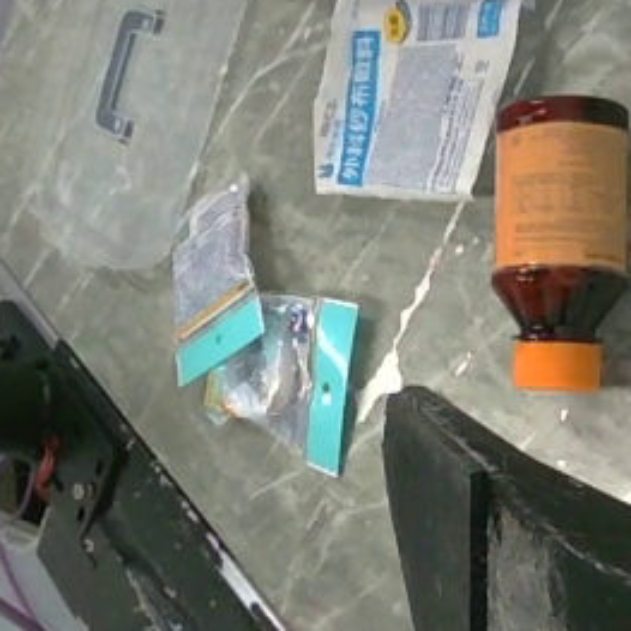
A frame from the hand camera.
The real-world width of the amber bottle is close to four centimetres.
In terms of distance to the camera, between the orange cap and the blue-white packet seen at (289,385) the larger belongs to the blue-white packet.
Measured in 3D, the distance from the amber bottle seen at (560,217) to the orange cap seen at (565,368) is five centimetres.
